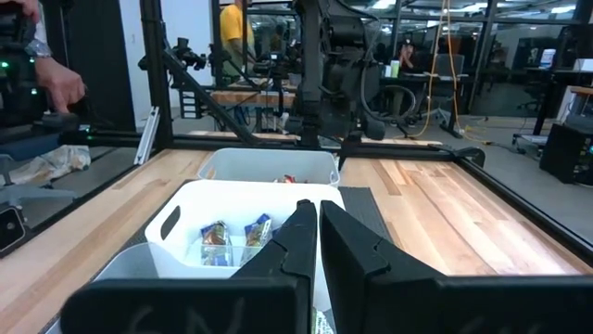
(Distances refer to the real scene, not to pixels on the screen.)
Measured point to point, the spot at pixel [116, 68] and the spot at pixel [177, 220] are 3.26 m apart.
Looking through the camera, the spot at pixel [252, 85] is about 1.74 m away.
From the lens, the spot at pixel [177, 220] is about 0.35 m away.
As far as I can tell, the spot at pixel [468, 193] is 0.57 m from the camera.
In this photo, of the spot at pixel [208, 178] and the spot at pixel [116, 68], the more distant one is the spot at pixel [116, 68].
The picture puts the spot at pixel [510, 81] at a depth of 4.25 m.
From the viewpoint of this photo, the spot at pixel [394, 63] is 3.82 m away.
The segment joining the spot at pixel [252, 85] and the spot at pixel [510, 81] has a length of 4.21 m.
